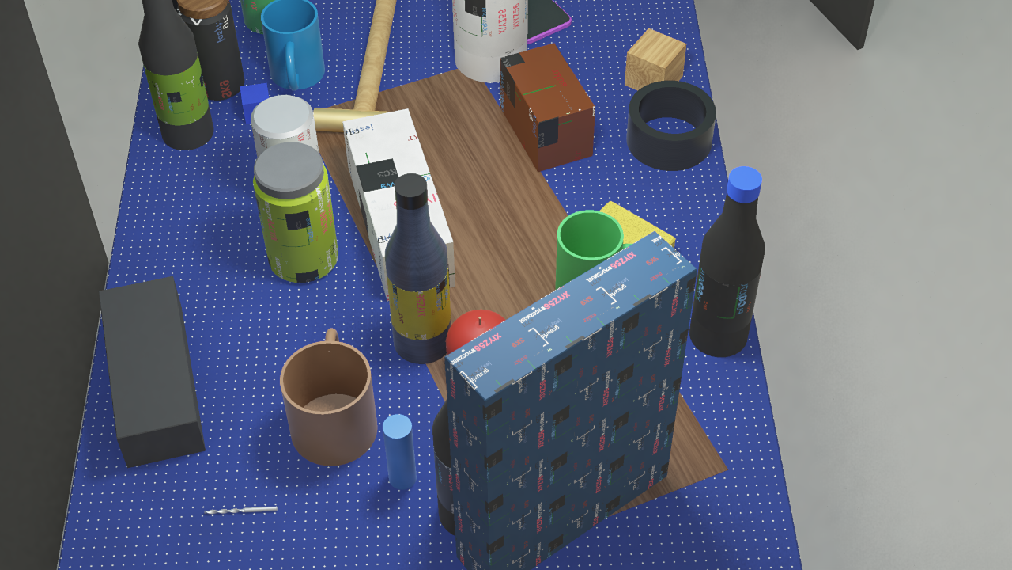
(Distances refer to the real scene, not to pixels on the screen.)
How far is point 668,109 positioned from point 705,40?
1.15 m

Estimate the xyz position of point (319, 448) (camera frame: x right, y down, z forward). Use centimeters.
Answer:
(-17.7, 15.5, 139.9)

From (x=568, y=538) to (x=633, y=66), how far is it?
0.62 metres

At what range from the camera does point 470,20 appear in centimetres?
169.7

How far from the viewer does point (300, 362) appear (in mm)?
1410

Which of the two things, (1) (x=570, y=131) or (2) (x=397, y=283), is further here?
(1) (x=570, y=131)

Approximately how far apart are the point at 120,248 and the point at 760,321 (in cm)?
114.4

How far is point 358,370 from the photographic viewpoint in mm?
1422

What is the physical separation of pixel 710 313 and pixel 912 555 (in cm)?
83.8

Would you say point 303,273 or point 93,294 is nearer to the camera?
point 303,273

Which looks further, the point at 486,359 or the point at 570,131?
the point at 570,131

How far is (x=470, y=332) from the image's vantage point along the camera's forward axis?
1444mm

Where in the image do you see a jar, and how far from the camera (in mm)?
[296,211], 1475 mm

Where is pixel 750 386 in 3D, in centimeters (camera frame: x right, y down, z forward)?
(24.5, 10.2, 147.8)

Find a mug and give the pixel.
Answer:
(293, 43)

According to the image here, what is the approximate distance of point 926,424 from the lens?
2253 millimetres

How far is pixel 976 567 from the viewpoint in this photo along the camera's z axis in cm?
209.8

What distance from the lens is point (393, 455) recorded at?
1.36m

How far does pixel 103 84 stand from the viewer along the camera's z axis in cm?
274.7
